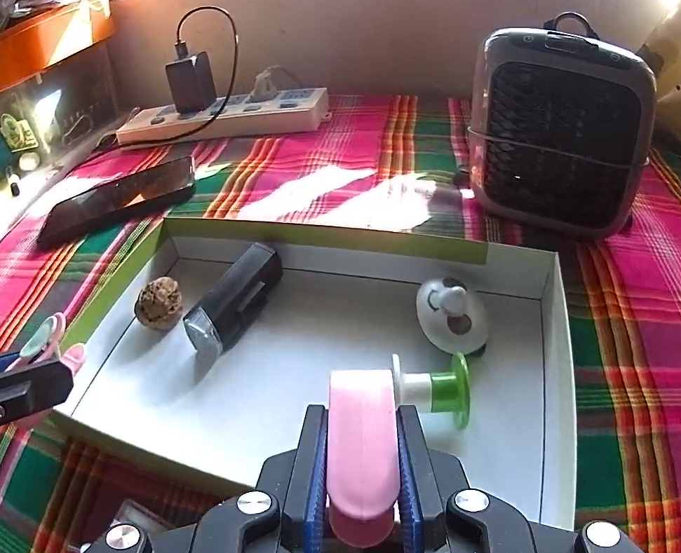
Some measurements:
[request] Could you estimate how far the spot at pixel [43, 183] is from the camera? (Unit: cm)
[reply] Close to 45.2 cm.
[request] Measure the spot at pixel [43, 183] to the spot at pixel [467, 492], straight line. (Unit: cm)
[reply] It's about 57.9 cm.
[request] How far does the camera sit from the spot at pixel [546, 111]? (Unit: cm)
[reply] It's about 21.7 cm away.
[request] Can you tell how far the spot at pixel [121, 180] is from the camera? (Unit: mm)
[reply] 372 mm or so.
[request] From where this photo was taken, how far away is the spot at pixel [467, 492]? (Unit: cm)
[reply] 7.6 cm or so.
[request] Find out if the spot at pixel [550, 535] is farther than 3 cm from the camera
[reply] yes
